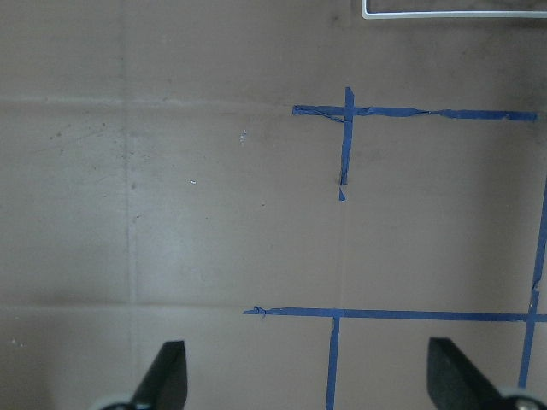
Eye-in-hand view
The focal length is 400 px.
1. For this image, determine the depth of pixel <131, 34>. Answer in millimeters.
about 437 mm
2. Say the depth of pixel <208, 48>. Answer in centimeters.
about 43.9 cm
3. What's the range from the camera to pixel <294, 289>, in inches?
about 19.0 in
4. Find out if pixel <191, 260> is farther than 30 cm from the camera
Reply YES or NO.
YES
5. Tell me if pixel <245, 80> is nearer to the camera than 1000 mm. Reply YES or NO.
YES
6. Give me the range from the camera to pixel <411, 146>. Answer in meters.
about 0.456 m
